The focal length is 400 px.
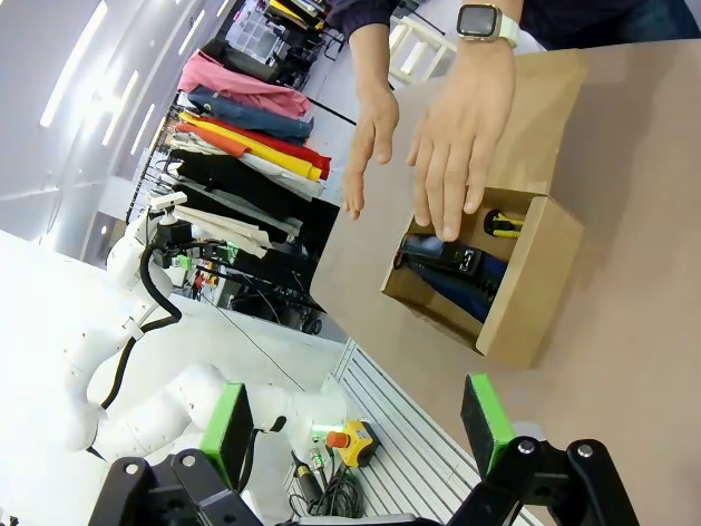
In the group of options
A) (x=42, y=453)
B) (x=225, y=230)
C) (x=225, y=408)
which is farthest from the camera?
(x=225, y=230)

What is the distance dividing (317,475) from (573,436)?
760 millimetres

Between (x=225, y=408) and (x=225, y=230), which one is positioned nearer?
(x=225, y=408)

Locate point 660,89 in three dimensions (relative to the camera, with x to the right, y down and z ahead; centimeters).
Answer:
(36.9, -20.9, 34.9)

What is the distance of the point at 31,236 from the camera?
292.5 cm

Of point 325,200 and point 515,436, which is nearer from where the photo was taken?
point 515,436

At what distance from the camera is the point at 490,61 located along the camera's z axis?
31.5 centimetres

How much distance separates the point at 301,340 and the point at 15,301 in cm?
149.6

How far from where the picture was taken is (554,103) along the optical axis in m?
0.396

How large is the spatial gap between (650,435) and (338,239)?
824mm

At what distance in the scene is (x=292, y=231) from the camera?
2063 mm

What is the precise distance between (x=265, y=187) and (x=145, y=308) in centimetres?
126.4

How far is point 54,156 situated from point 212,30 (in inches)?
148.40

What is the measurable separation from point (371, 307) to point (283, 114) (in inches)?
59.47

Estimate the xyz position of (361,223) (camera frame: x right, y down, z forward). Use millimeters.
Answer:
(26, -91, 928)

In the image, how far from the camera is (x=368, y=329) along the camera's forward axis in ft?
2.499

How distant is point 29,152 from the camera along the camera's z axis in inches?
91.23

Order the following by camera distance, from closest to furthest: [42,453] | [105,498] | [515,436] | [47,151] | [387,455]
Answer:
1. [105,498]
2. [515,436]
3. [387,455]
4. [42,453]
5. [47,151]

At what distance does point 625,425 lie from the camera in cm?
30.1

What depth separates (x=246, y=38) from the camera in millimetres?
5583

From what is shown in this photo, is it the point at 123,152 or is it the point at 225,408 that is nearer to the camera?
the point at 225,408

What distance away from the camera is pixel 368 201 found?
933 millimetres

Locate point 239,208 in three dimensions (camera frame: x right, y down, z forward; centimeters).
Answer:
(-55.7, -27.2, 196.4)
